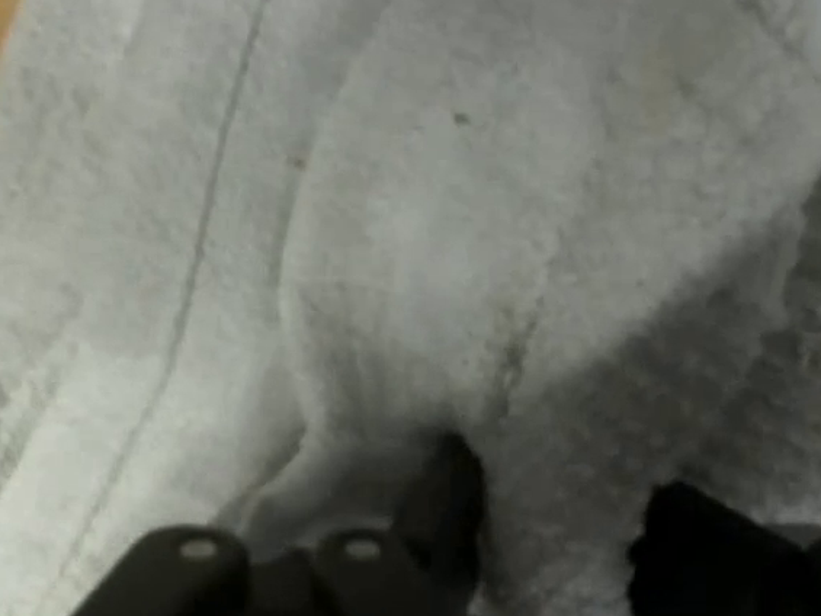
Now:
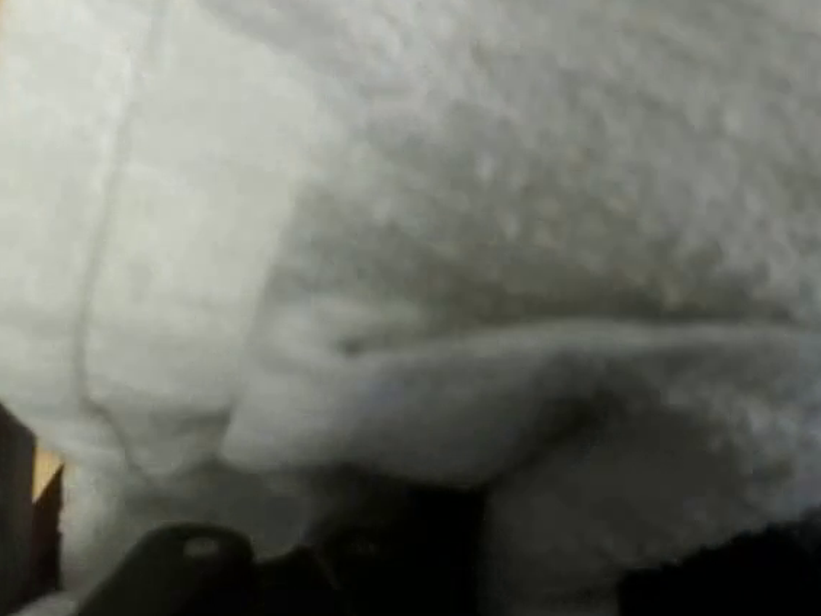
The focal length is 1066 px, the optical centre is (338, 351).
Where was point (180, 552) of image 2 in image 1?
on the gripper
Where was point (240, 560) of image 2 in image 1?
on the gripper
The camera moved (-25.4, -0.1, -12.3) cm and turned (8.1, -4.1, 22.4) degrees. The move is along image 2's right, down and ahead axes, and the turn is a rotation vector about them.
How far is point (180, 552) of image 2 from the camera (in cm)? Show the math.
In image 1: it moves with the camera, so can't triangulate
Depth by eye ≈ 12.3 cm
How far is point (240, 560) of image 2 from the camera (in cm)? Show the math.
In image 1: it moves with the camera, so can't triangulate
Depth by eye ≈ 12.1 cm
